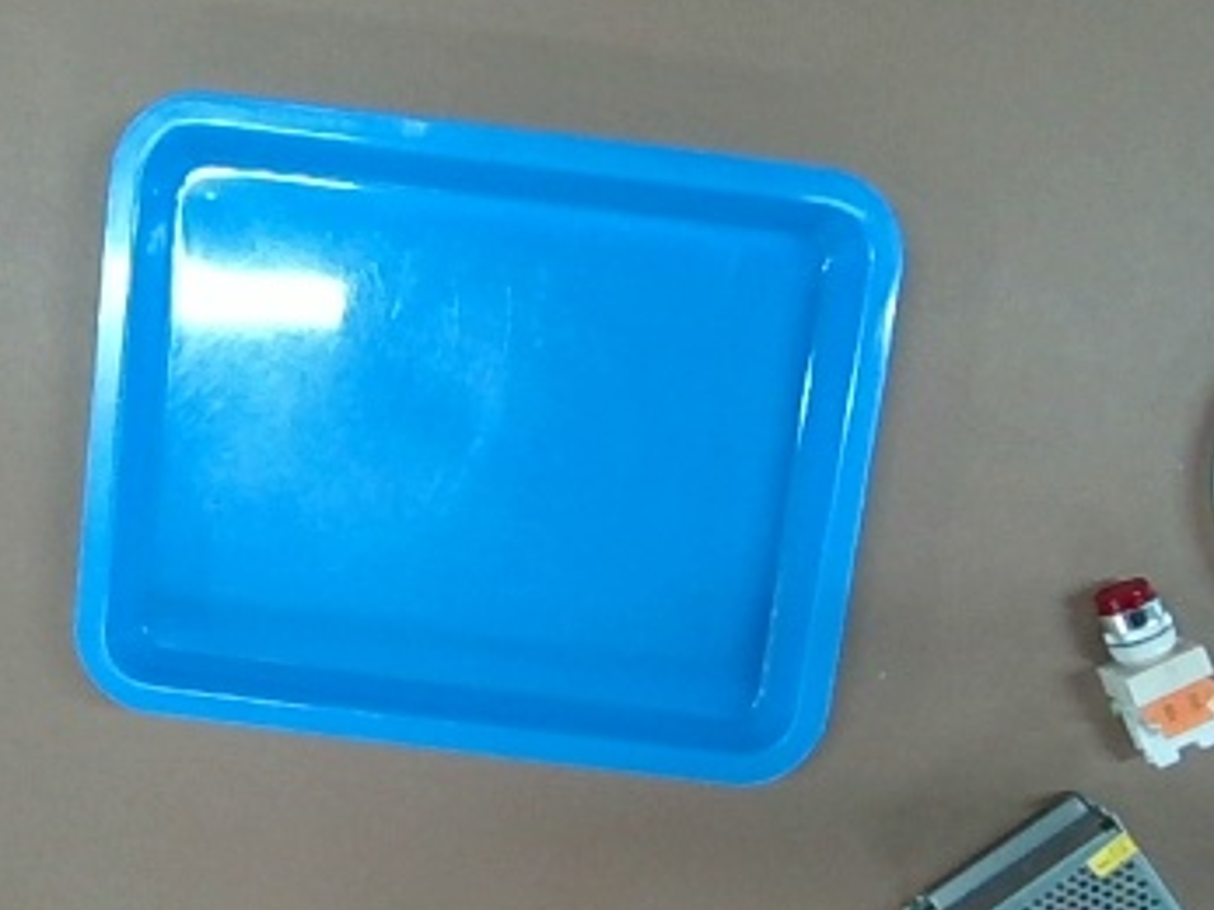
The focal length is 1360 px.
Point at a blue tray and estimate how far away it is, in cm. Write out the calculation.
Position in the image: (484, 421)
Opposite edges: (96, 393), (860, 485)
Size in pixels = sqrt((860 - 96)^2 + (485 - 393)^2) = 770 px
Actual size: about 32.9 cm
Depth = focal length * actual size / size in pixels = 1360 * 32.9 / 770 = 58.1 cm
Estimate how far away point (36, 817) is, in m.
0.637
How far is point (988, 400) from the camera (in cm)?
60.1
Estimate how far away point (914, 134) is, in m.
0.582
